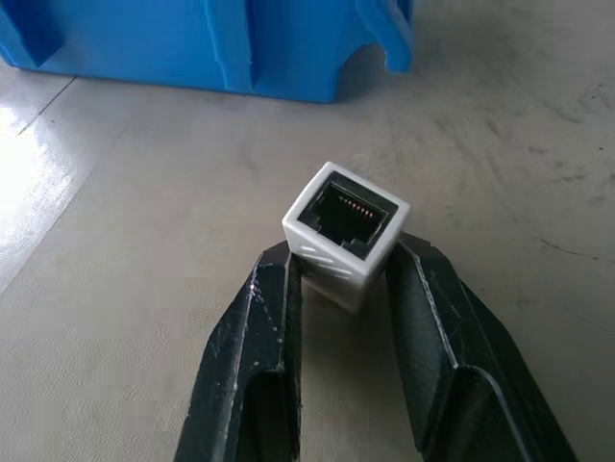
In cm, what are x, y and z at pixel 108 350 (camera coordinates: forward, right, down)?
(9.5, -5.0, 3.0)

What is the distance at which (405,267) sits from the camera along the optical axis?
0.089m

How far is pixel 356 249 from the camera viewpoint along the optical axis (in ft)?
0.268

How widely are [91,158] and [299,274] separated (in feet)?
0.299

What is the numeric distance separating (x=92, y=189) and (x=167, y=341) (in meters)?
0.063

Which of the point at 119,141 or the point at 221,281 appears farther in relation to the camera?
the point at 119,141

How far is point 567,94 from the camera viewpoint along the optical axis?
15.0 cm

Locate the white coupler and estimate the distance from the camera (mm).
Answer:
(346, 231), 85 mm

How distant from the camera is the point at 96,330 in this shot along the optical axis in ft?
0.320

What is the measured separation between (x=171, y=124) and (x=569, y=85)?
160 millimetres

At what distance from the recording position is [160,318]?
100mm

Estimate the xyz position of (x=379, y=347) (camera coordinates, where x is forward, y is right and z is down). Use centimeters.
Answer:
(9.0, 1.7, 2.7)

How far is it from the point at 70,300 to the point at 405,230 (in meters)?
0.095

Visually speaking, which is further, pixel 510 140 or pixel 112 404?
pixel 510 140

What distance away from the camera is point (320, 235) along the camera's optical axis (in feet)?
0.275

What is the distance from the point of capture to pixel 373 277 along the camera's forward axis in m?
0.086

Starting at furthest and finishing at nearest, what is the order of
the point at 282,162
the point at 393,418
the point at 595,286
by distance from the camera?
the point at 282,162, the point at 595,286, the point at 393,418

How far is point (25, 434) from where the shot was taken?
8.3cm
